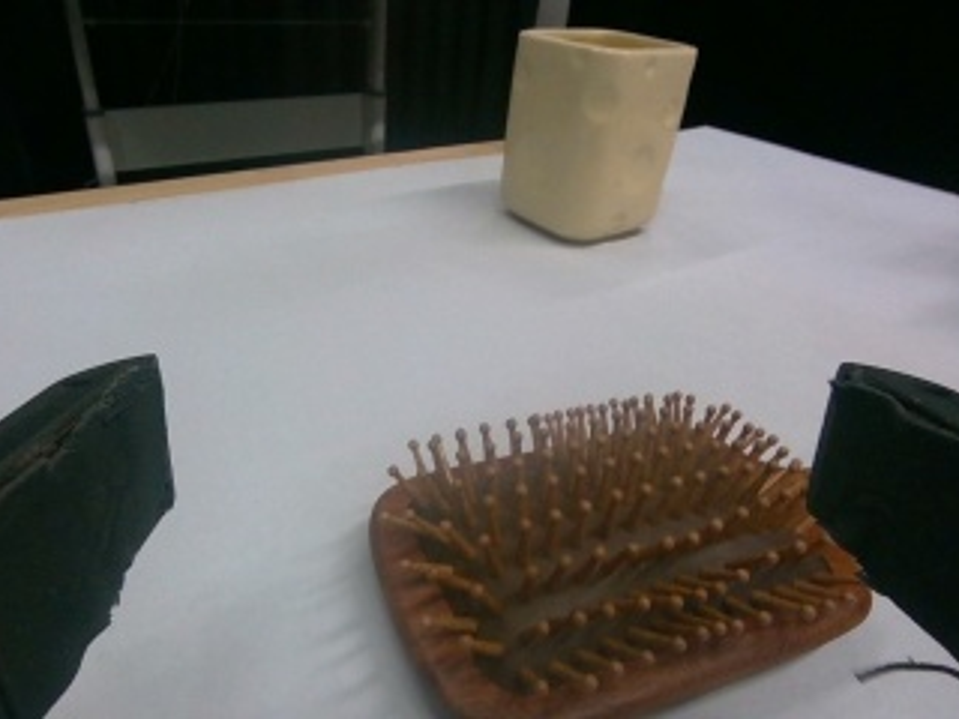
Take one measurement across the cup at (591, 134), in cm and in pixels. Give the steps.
Real size: about 9.9 cm
Opposite edges: (506, 117), (668, 150)
Size in the image = sqrt((668 - 506)^2 + (150 - 117)^2) = 165 px
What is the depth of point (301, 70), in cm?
183.3
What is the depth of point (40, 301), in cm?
30.7
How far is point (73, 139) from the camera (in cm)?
151.4
